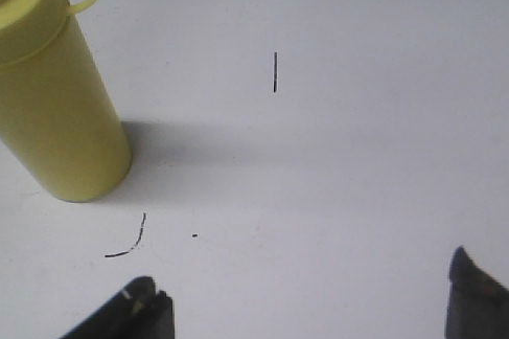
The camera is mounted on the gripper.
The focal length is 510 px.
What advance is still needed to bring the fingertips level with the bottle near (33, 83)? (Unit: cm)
13.0 centimetres

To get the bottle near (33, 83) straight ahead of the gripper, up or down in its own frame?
up

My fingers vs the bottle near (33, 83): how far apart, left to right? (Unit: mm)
120 millimetres left

